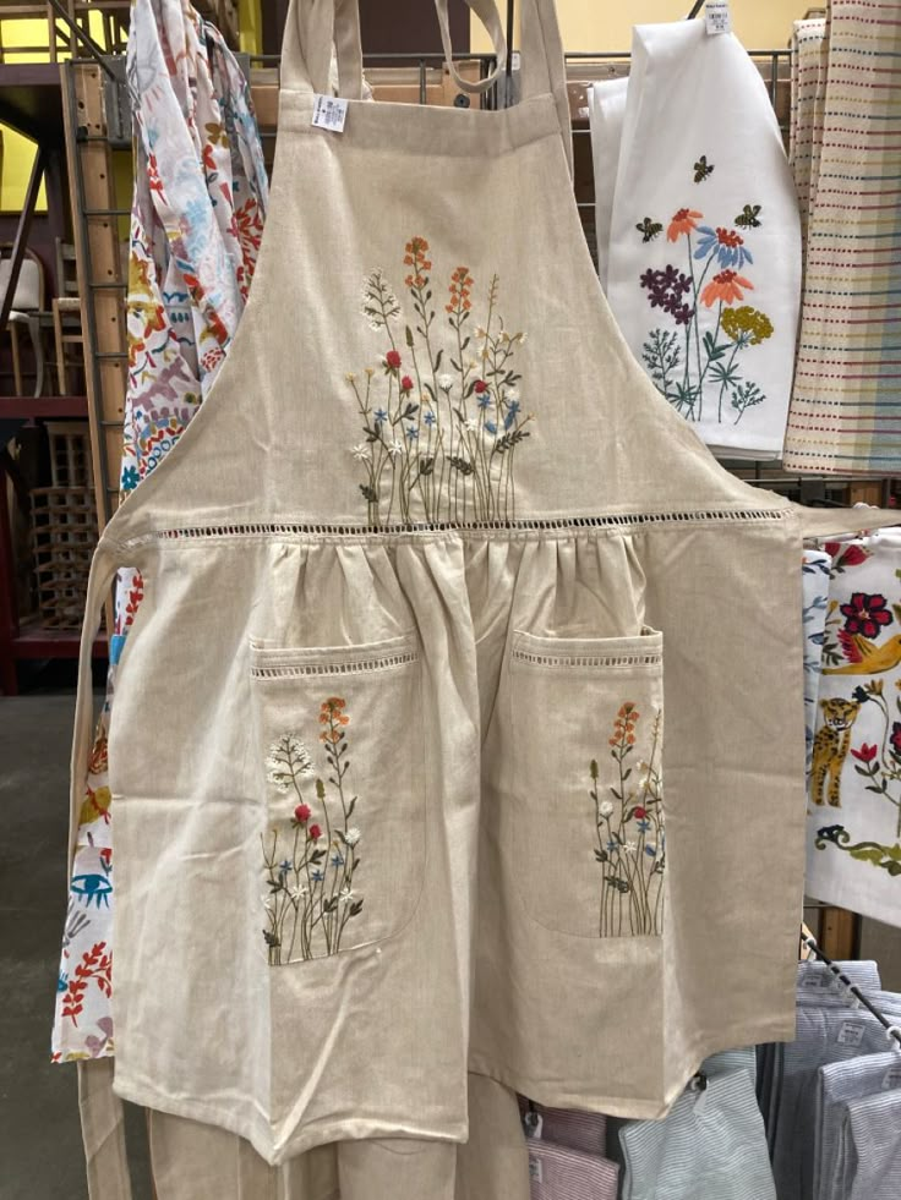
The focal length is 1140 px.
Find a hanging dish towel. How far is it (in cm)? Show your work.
Location: (706, 237)
Endpoints: (681, 21), (732, 454)
Size in the image = √((732 - 681)² + (454 - 21)²) = 436 px
Real size ≈ 35.4 cm
Depth = focal length · real size / size in the image = 1140 · 35.4 / 436 = 92.6 cm
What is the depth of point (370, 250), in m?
0.867
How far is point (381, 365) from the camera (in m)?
0.866
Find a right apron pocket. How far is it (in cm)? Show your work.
Location: (338, 795)
Endpoints: (333, 954), (343, 646)
Size in the image = √((343 - 333)² + (954 - 646)²) = 308 px
Real size ≈ 22.9 cm
Depth = focal length · real size / size in the image = 1140 · 22.9 / 308 = 84.8 cm
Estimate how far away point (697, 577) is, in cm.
89.7
